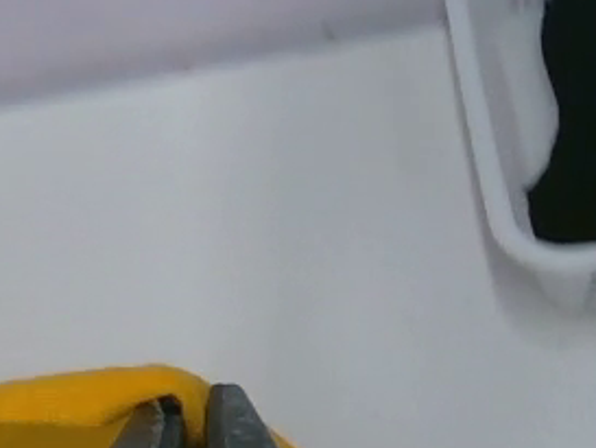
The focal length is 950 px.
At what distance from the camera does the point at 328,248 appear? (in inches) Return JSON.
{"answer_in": 26.3}
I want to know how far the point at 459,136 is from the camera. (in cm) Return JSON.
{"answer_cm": 71.5}
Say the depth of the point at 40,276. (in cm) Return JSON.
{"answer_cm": 69.7}
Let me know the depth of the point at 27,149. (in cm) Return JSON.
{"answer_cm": 79.0}
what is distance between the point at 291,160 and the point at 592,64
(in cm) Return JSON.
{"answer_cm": 22.1}
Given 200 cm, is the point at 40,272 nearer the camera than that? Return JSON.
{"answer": true}
